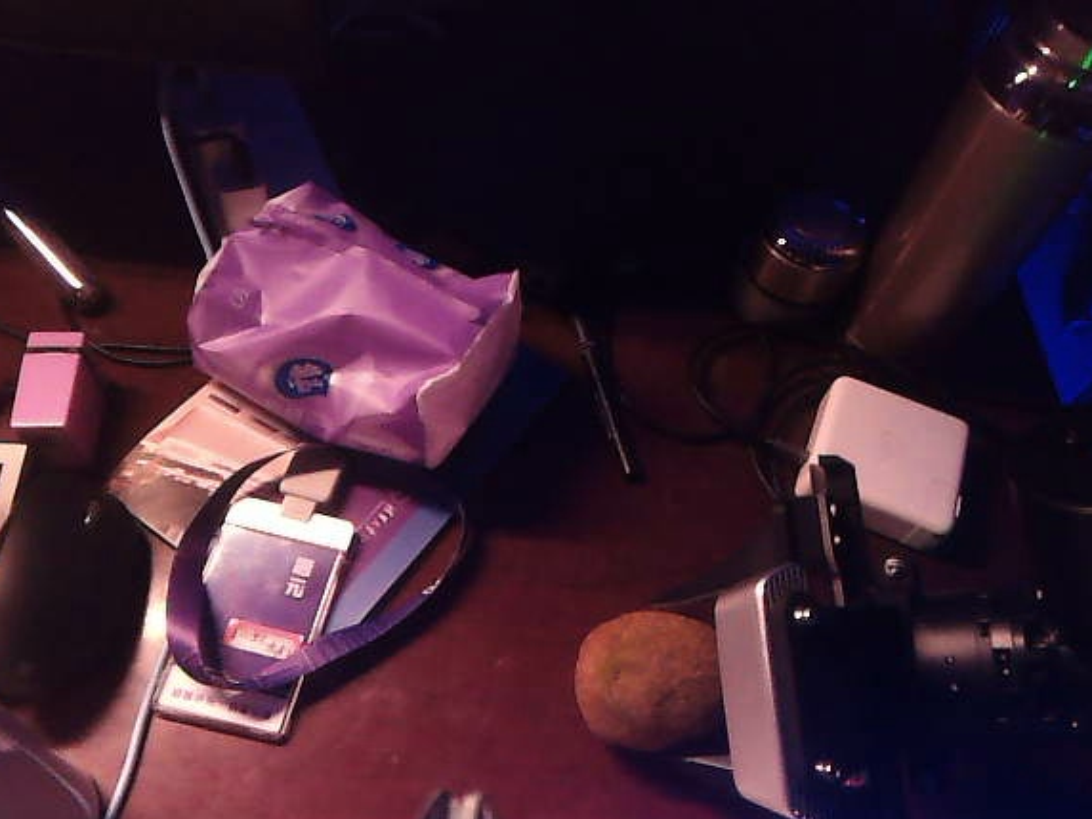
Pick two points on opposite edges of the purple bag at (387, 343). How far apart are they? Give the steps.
Actual size ≈ 14.6 cm
Endpoints: (207, 264), (494, 390)
Size in pixels = √((494 − 207)² + (390 − 264)²) = 313 px
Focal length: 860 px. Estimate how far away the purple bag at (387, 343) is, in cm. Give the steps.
Depth = focal length × actual size ÷ size in pixels = 860 × 14.6 ÷ 313 = 40.1 cm
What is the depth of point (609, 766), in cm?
39.6
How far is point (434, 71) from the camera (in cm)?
62.6
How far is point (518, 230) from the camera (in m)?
0.55
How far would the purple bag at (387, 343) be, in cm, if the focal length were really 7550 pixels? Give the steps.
Depth = focal length × actual size ÷ size in pixels = 7550 × 14.6 ÷ 313 = 352.2 cm
